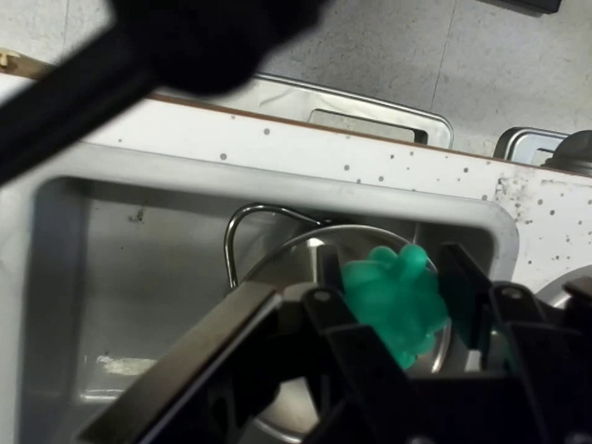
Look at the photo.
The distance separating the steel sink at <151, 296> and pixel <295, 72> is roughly 596 millimetres.
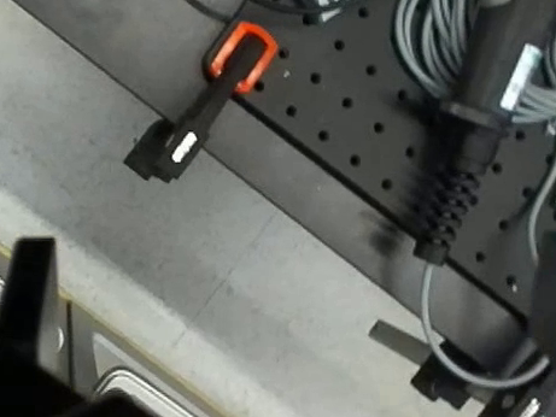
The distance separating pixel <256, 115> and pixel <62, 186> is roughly 739 millimetres.
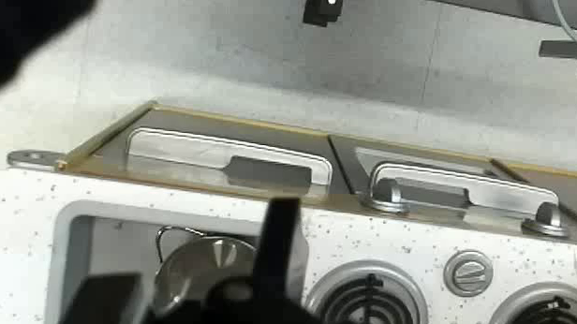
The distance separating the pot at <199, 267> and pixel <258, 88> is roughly 601 millimetres.
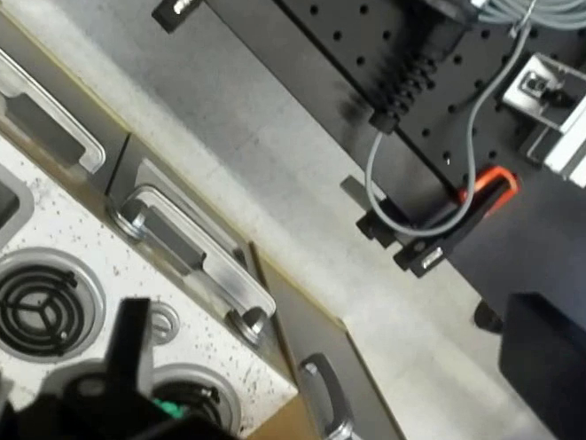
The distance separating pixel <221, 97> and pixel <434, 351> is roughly 712 millimetres.
